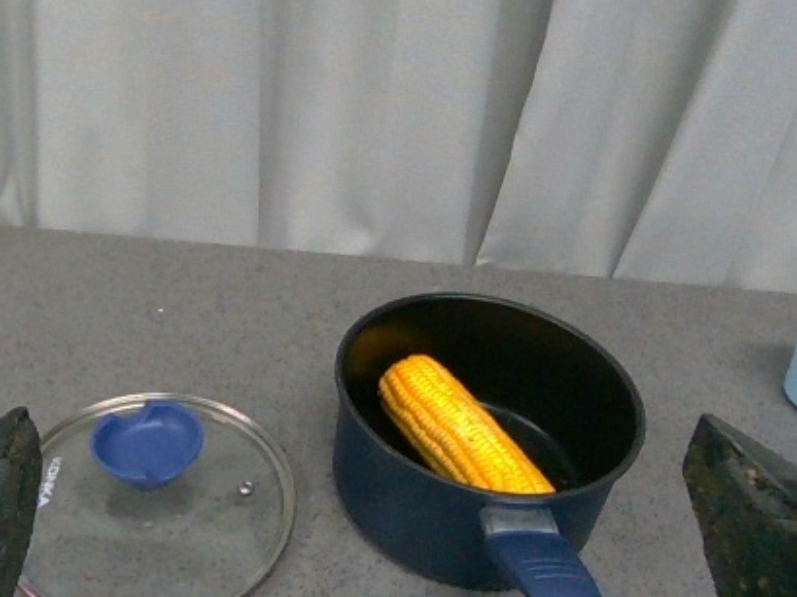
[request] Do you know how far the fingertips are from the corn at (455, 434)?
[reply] 0.351 metres
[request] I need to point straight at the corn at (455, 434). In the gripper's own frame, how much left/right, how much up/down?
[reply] 0.087 metres to the right, then 0.219 metres down
